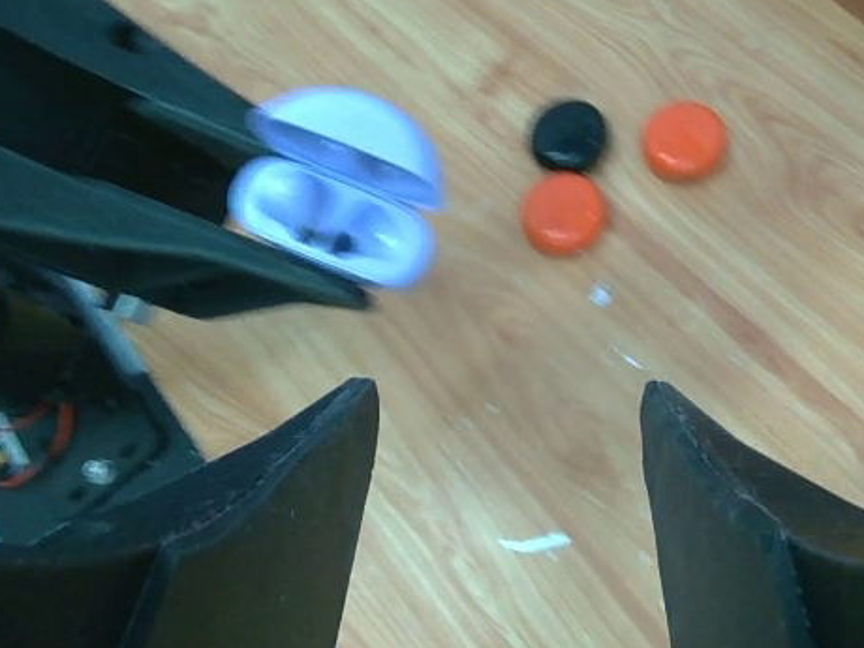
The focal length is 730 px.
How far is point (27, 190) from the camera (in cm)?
17.3
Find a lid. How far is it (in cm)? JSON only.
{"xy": [346, 132], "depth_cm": 16.5}
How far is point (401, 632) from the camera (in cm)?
36.3
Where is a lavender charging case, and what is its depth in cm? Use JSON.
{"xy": [354, 169], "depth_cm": 17.3}
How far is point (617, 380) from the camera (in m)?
0.39
